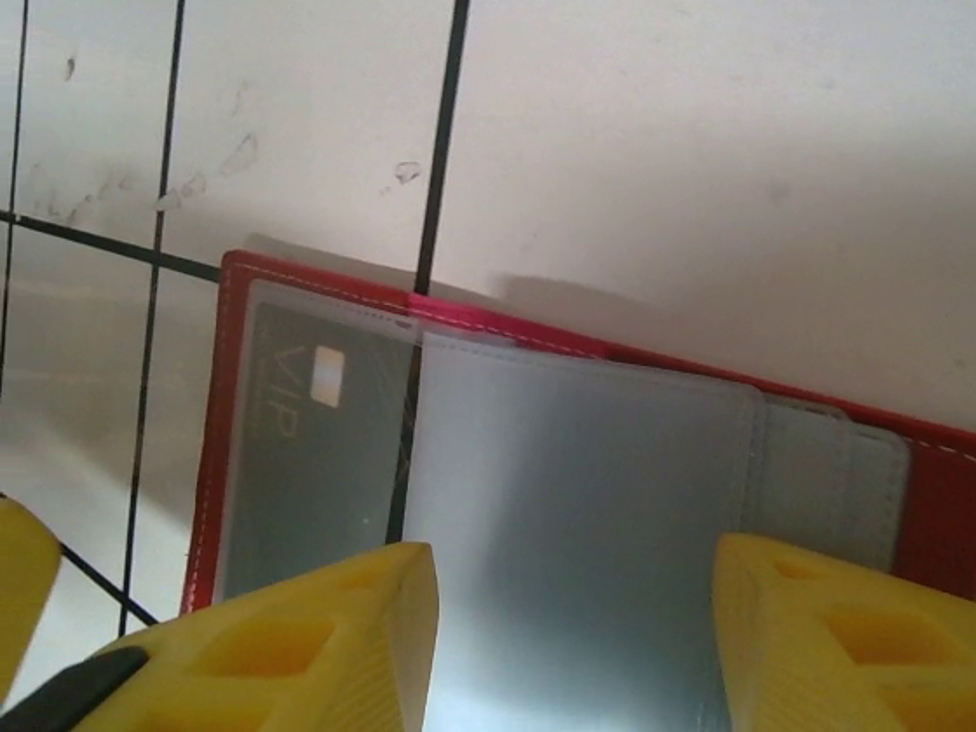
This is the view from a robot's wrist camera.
Prompt: Would it be wrong to say the thin credit card at pixel (x=323, y=361) is in the left half of the picture? Format: JSON
Response: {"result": "no"}

Prompt: Would turning the camera right swing it toward or away from the thin credit card at pixel (x=323, y=361)? Format: JSON
Response: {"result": "away from"}

